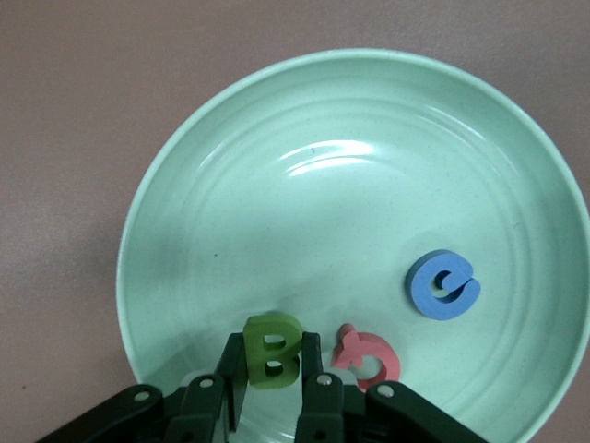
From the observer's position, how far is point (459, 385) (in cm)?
17.1

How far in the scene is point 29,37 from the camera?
159mm

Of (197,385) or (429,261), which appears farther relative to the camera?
(429,261)

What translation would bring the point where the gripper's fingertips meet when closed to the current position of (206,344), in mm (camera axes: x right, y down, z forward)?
(-33, -2, 6)

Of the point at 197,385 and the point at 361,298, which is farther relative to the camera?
the point at 361,298

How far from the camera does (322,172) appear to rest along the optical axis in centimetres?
16.1

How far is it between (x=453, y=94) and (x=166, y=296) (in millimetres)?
149

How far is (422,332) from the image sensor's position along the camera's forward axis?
170 millimetres

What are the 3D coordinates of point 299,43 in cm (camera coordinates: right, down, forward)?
(0.1, -8.0, 15.8)

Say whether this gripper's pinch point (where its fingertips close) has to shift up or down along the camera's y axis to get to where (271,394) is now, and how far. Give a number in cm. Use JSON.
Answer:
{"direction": "down", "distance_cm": 2.3}

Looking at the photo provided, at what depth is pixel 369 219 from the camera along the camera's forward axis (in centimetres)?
16.4

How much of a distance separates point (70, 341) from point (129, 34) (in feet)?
0.493

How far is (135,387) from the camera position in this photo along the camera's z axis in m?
0.111

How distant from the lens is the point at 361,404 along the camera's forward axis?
11.1 centimetres

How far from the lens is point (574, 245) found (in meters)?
0.145

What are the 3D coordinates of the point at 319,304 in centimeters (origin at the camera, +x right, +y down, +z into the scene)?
(1.1, 3.8, 16.9)

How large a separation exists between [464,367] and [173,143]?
0.167 metres

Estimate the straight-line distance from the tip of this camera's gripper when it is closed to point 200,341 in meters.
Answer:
0.035

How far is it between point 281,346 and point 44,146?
14.3 cm

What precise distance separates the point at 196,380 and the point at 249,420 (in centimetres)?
6.6

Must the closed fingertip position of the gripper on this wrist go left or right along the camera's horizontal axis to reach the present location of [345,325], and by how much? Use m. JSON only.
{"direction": "right", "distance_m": 0.034}

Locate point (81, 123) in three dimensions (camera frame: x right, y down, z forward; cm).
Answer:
(-10.0, -4.6, 16.3)

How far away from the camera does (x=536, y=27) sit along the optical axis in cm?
15.6

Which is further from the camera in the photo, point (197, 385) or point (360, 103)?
point (360, 103)

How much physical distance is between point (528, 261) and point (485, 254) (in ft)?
0.059
